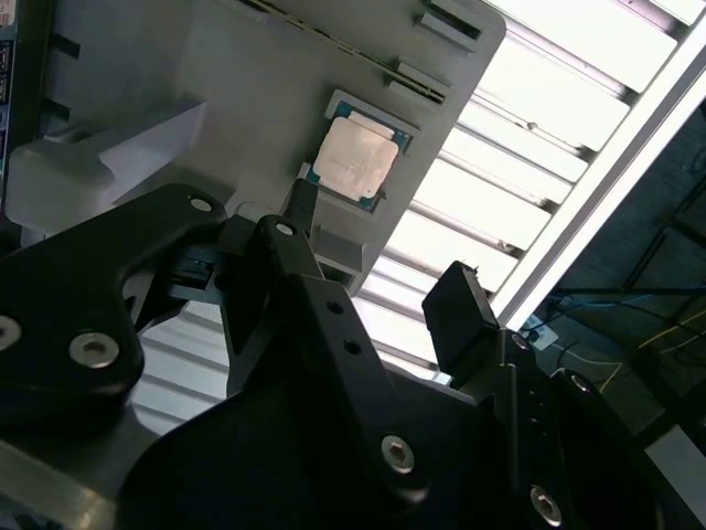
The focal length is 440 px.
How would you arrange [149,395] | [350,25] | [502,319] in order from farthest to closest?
[149,395], [502,319], [350,25]

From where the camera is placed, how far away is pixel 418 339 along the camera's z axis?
13.98 inches

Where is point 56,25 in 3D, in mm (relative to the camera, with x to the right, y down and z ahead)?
(-167, -135, 246)

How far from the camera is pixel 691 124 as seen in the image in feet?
3.497

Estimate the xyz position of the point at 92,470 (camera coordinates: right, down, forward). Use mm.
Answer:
(-32, 26, 54)

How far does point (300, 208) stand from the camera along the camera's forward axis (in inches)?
5.18

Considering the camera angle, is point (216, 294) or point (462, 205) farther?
point (462, 205)

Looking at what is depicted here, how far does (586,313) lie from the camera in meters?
1.299

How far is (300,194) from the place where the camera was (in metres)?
0.139

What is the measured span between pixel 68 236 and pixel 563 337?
147.7 centimetres

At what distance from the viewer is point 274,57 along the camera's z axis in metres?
0.252

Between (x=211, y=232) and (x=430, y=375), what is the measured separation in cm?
30.5

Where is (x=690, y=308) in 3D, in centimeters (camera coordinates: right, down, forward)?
(102.2, 13.9, 130.2)

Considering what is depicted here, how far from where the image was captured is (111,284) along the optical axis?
71mm

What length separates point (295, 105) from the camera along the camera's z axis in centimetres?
26.4

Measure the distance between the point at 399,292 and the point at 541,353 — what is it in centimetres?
122.7

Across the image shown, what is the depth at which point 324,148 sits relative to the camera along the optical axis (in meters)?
0.261

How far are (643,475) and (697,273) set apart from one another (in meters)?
1.494

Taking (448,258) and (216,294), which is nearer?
(216,294)

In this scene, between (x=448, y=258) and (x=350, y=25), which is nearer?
(x=350, y=25)

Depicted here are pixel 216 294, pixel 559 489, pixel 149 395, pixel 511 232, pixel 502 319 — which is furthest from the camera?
pixel 149 395

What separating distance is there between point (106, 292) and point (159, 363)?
1.096ft

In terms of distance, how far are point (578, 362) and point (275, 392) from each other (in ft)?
5.107
